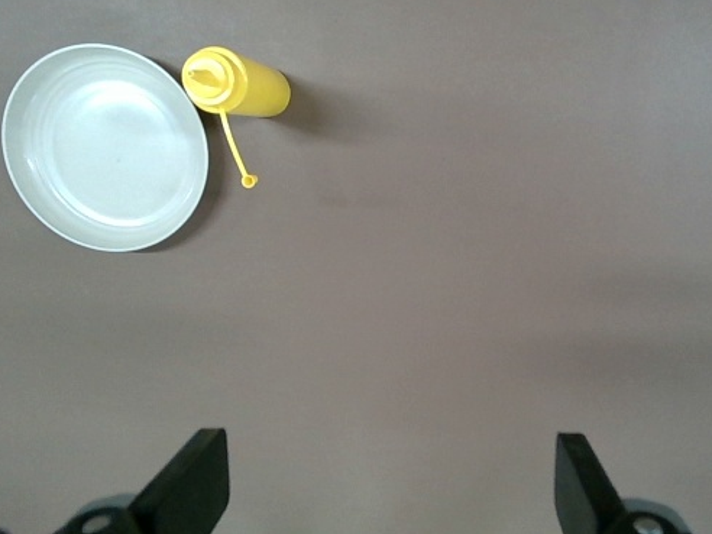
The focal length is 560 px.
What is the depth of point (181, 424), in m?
0.62
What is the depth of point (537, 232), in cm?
57.3
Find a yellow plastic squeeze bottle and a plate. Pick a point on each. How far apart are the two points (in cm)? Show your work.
Yellow plastic squeeze bottle: pixel (225, 83), depth: about 40.4 cm
Plate: pixel (103, 133), depth: about 55.3 cm
Gap in the image plane: about 17.8 cm
Depth gap = 55.3 - 40.4 = 14.9 cm
Distance = sqrt(gap in the image plane^2 + depth gap^2) = sqrt(17.8^2 + 14.9^2) = 23.2 cm
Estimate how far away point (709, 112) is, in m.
0.55
